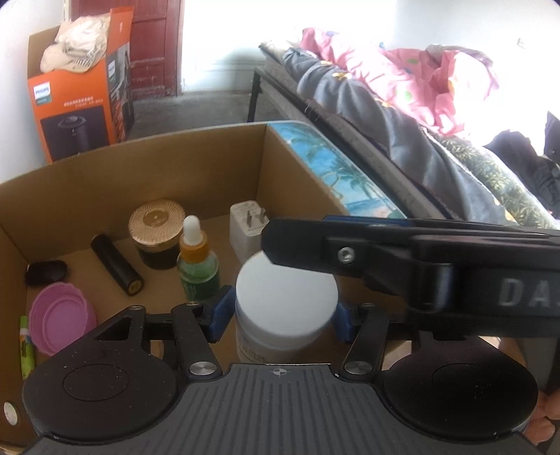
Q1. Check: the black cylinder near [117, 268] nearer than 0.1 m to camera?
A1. No.

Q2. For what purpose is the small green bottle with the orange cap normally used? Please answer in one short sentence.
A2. It is normally used to hold a liquid.

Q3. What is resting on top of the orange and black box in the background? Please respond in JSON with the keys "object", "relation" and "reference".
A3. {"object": "crumpled beige material", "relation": "on", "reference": "orange and black box"}

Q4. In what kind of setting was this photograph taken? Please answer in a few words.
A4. Indoors, in a room

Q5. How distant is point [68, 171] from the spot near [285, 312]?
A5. 0.213 m.

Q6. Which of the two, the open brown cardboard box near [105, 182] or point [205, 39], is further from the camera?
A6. Point [205, 39].

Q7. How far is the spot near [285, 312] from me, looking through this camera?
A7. 0.104 m.

